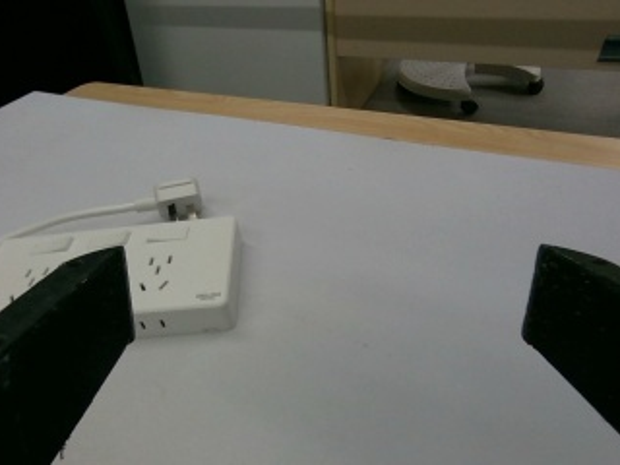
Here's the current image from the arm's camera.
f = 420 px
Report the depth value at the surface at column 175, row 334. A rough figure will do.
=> In camera coordinates, the surface at column 175, row 334 has a depth of 26 centimeters.
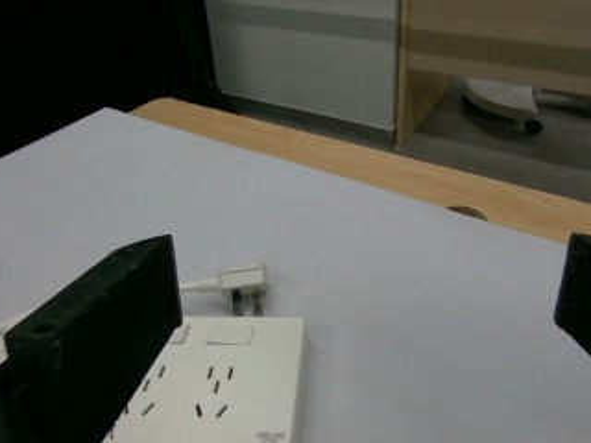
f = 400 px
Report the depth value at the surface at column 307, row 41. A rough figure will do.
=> In camera coordinates, the surface at column 307, row 41 has a depth of 149 centimeters.
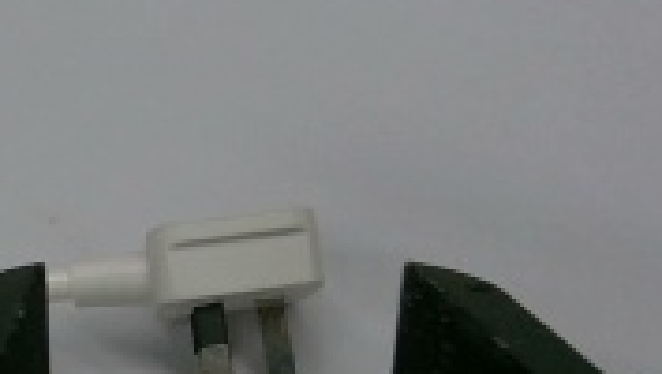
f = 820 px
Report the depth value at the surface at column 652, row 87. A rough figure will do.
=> In camera coordinates, the surface at column 652, row 87 has a depth of 25 centimeters.
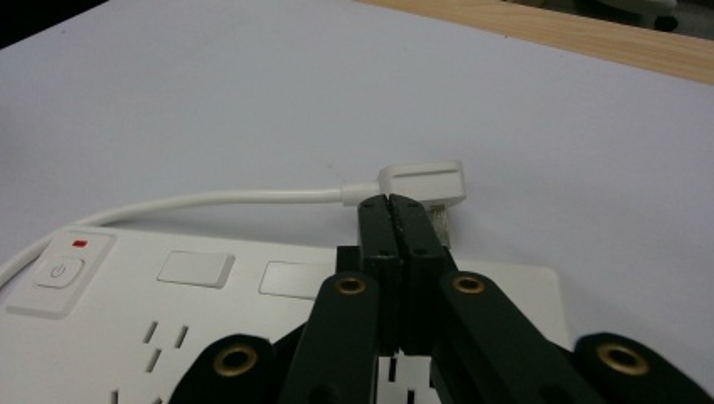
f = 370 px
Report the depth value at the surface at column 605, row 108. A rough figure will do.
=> In camera coordinates, the surface at column 605, row 108 has a depth of 21 centimeters.
